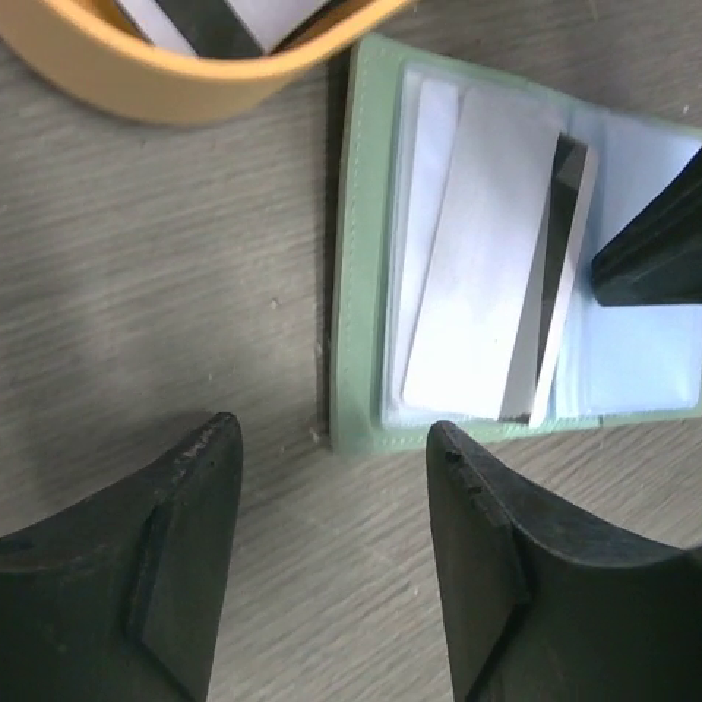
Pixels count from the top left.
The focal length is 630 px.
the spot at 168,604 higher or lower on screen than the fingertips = lower
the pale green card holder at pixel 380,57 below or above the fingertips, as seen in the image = above
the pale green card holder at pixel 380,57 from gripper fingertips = 9.1 centimeters
